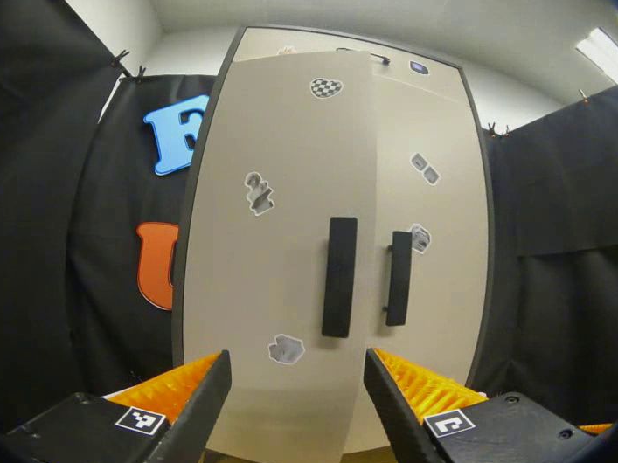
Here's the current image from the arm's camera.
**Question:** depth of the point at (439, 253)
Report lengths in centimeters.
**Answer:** Roughly 36.1cm

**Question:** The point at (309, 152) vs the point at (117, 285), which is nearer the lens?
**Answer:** The point at (309, 152)

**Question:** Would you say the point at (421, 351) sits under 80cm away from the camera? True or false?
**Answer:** True

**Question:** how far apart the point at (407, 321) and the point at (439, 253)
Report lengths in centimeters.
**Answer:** Roughly 11.6cm

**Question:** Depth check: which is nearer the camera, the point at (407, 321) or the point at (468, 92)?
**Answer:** The point at (407, 321)

